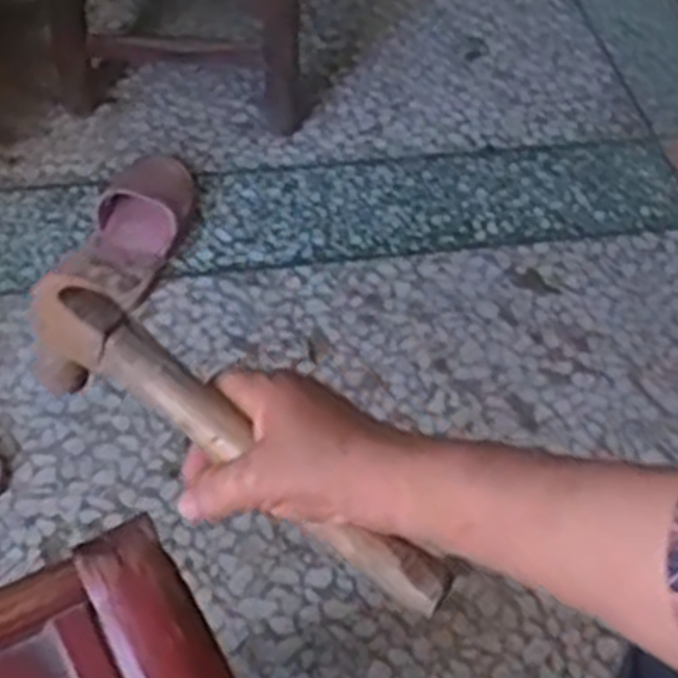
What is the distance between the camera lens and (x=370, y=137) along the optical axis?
1250mm

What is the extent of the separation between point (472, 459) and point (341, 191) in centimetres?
78.0

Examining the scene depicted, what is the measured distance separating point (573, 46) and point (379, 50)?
26.5 centimetres

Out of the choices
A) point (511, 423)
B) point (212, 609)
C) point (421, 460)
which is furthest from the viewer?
point (511, 423)

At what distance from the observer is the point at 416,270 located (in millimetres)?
1124

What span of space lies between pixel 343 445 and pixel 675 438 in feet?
2.095

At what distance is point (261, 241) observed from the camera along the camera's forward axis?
3.729ft

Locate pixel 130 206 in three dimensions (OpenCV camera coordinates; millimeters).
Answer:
(-214, -136, 1084)

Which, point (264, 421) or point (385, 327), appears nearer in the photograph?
point (264, 421)

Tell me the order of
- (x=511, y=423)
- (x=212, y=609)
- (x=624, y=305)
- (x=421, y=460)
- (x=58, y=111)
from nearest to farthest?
(x=421, y=460)
(x=212, y=609)
(x=511, y=423)
(x=624, y=305)
(x=58, y=111)

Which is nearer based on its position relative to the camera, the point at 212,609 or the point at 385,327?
the point at 212,609

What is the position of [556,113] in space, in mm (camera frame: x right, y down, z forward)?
(272, -282, 1299)

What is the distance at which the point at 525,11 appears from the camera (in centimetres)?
141.6

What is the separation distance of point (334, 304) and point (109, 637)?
583 millimetres

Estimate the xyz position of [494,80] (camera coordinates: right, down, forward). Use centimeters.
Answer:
(20.0, -33.0, 133.0)

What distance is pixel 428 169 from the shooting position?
1220 millimetres

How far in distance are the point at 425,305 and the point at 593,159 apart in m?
0.321

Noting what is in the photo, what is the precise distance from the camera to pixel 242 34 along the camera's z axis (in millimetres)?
1387

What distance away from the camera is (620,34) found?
140.2cm

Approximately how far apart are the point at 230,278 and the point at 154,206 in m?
0.107

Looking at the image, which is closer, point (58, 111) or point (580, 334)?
point (580, 334)

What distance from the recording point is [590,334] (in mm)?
1083

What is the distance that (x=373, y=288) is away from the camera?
1103 millimetres
